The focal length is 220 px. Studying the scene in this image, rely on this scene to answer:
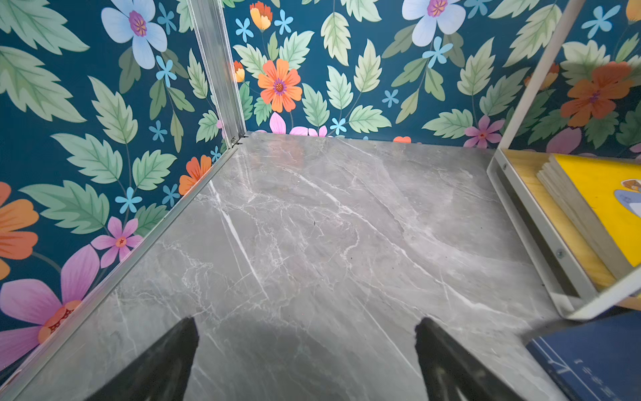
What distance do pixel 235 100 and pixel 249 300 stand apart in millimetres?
390

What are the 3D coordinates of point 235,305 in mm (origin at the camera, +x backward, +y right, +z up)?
(-196, -65, -85)

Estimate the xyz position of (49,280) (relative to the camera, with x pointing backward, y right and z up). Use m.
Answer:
(-0.225, -0.262, -0.074)

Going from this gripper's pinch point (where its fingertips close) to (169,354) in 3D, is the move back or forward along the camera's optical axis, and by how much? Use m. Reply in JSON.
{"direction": "back", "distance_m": 0.020}

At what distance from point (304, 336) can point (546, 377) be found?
168 mm

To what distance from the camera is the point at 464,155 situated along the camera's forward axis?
366 millimetres

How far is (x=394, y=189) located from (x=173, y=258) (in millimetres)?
278

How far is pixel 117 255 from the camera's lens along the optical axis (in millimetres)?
281

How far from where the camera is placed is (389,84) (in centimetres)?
38.5

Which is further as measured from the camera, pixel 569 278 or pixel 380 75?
pixel 380 75

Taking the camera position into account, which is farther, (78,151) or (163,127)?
(163,127)

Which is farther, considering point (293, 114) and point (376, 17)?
point (293, 114)

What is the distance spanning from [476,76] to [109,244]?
0.56m

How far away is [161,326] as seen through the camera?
0.19 metres

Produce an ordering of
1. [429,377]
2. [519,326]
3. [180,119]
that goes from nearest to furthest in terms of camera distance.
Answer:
[429,377] < [519,326] < [180,119]

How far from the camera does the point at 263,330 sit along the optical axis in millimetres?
180

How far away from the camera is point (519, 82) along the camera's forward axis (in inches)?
13.36

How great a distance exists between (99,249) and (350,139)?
15.40 inches

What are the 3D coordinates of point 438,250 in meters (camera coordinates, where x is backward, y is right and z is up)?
(-0.230, 0.132, -0.047)

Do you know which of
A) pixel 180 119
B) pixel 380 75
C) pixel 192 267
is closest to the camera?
pixel 192 267

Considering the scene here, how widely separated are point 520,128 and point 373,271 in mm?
372

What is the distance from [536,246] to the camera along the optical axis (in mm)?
228

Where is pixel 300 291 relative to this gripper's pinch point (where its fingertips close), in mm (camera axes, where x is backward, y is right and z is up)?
(-108, -9, -26)

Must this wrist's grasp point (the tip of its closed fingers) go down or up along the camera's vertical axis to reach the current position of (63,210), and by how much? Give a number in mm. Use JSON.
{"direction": "up", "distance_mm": 42}

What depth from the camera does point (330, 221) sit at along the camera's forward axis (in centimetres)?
26.6

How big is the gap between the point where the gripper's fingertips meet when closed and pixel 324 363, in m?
0.09

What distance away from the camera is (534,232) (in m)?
0.24
